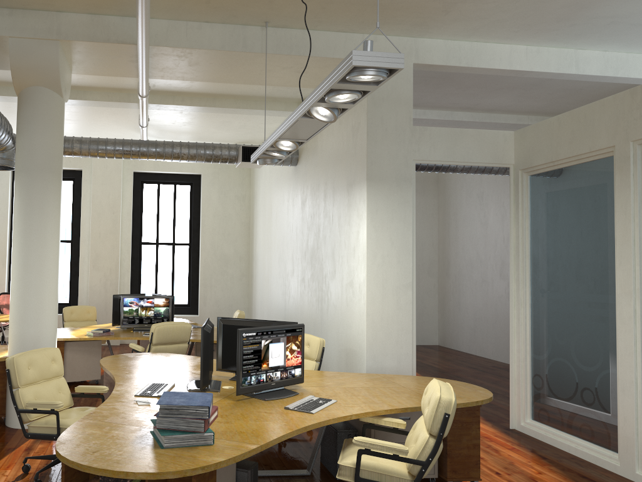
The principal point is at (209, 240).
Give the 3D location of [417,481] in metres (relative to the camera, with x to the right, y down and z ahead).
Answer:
(1.28, 1.48, 3.44)

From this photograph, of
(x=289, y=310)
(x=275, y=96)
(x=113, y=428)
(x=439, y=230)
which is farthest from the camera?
(x=439, y=230)

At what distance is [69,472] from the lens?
3264mm

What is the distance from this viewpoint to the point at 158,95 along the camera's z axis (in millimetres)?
8687

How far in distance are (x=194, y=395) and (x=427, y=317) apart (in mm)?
11440

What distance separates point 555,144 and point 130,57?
467cm

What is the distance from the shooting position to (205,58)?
632 centimetres

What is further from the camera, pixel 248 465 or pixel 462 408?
pixel 462 408

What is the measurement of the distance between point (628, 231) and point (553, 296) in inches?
46.9

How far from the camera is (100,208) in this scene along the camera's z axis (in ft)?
40.9

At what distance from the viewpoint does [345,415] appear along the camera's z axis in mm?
3902

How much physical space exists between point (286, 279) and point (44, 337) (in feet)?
15.6

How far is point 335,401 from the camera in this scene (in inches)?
169

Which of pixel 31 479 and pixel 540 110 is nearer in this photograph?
pixel 31 479

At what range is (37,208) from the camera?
239 inches

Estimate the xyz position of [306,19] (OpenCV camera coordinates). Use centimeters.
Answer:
(104, -238, 596)

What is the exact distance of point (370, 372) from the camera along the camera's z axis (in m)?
6.12

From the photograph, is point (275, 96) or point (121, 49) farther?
point (275, 96)

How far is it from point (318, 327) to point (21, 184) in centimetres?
436

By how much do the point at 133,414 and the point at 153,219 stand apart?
16.8 m

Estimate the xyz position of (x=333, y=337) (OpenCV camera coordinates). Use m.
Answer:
(1.59, 1.24, 7.15)

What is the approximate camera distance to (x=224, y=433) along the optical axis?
343 centimetres

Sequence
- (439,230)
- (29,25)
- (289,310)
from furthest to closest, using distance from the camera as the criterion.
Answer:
(439,230)
(289,310)
(29,25)
